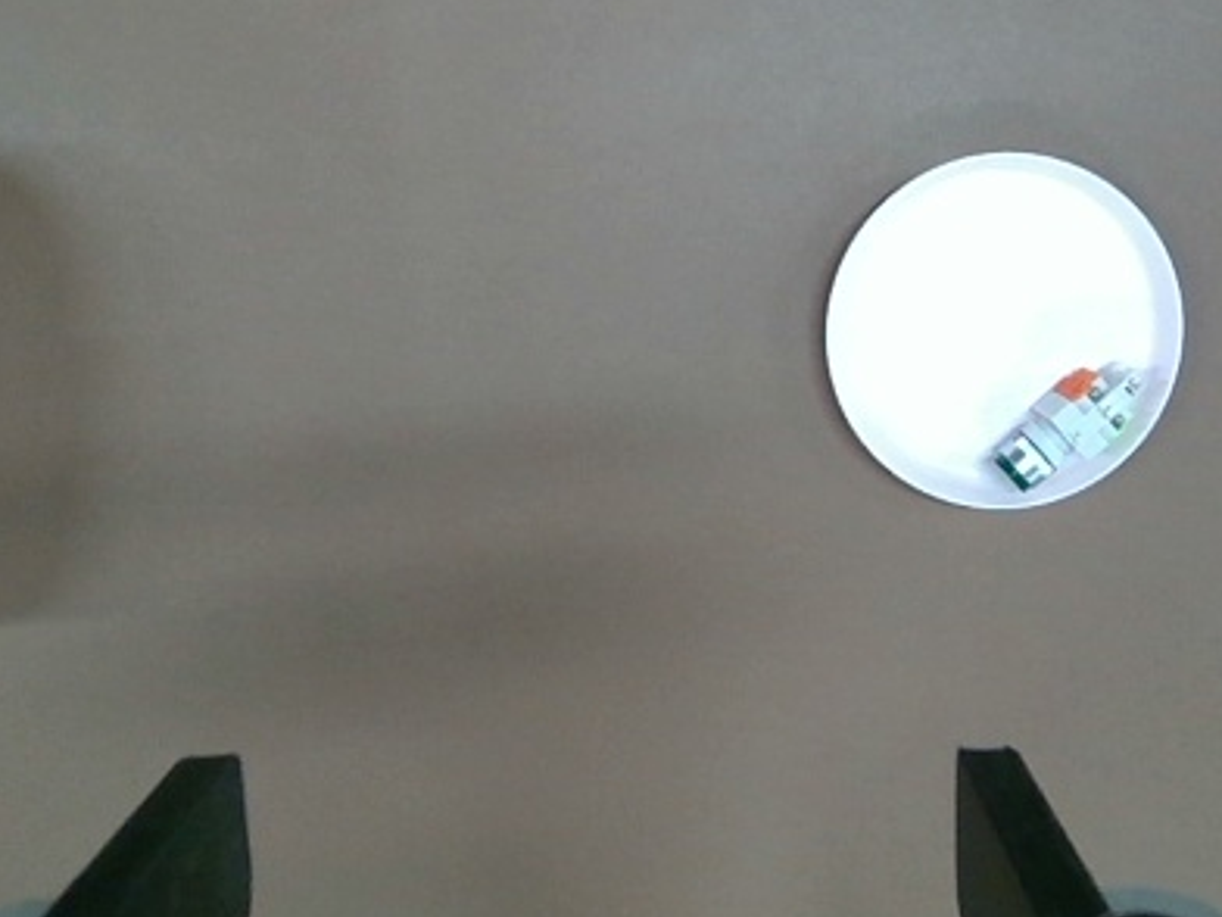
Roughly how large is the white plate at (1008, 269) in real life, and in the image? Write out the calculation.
Actual size ~ 18.5 cm
Edge pixels: (827, 330), (1183, 330)
Size in the image = 1183 - 827 = 356 px
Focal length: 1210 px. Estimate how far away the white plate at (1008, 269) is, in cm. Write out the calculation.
Depth = focal length * actual size / size in the image = 1210 * 18.5 / 356 = 62.9 cm
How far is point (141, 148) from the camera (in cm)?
63.0
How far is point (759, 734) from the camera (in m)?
0.66
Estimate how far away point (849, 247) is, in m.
0.63
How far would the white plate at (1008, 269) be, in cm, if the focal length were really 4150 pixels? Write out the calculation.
Depth = focal length * actual size / size in the image = 4150 * 18.5 / 356 = 215.7 cm
